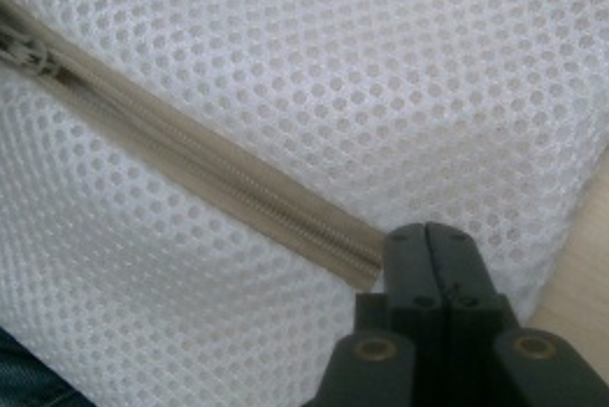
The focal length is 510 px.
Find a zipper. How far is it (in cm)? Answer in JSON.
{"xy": [217, 168], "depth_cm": 10.2}
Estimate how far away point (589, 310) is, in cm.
11.0
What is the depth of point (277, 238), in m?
0.10
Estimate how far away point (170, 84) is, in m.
0.12
